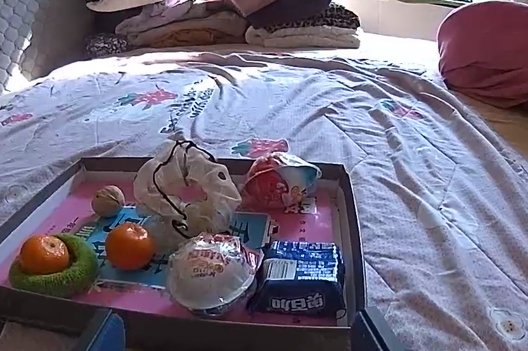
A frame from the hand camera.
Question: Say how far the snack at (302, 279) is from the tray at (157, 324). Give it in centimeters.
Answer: 9.2 cm.

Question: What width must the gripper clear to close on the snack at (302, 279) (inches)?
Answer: 2.1 in.

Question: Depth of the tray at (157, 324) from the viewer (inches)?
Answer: 8.5 in.

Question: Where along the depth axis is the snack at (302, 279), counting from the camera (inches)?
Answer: 9.3 in.

